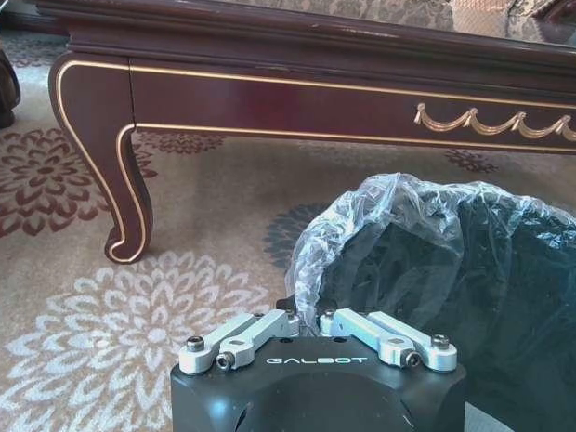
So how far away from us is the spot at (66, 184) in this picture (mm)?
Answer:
959
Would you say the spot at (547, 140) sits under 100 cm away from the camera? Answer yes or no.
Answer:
yes
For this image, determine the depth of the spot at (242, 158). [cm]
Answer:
121
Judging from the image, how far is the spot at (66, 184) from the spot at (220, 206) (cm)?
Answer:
41
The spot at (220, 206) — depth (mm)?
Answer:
969
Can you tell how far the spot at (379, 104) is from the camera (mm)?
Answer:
638
